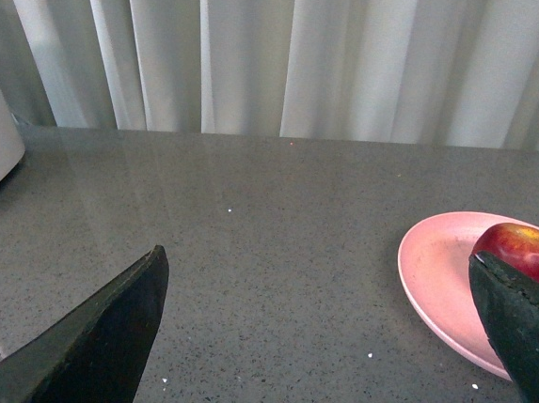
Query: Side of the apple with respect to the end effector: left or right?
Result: right
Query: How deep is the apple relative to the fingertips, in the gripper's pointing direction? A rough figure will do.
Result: 0.20 metres
